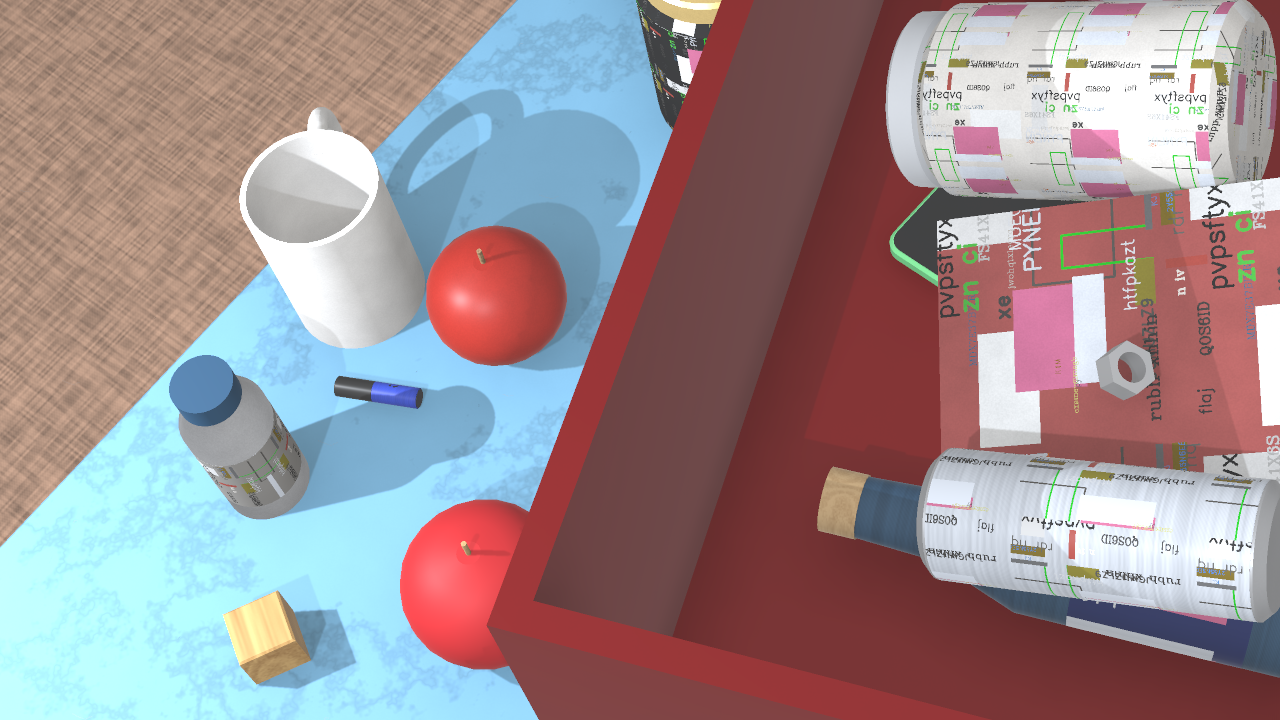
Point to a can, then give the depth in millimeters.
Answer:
(1103, 532), 753 millimeters

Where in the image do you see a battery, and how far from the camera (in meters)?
[378, 392], 1.009 meters

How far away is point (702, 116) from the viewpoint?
805 mm

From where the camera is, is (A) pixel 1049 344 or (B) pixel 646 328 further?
(A) pixel 1049 344

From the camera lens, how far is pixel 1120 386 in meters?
0.802

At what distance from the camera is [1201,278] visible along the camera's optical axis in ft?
2.680

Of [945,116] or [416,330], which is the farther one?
[416,330]

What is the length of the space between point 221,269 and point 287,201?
1080 mm

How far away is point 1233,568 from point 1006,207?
318mm

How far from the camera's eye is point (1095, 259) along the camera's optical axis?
0.838m

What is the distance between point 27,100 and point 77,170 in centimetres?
12.2

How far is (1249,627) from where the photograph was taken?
0.845m

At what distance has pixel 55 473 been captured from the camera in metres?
1.976

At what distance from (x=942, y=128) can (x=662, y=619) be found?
0.249 m

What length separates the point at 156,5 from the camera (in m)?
2.250

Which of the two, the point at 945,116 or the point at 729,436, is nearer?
the point at 945,116

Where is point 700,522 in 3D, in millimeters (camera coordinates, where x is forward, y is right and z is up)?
(938, 28, -75)

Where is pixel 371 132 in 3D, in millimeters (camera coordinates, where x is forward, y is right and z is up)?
(2123, -281, 238)

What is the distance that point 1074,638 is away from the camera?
90.6 centimetres
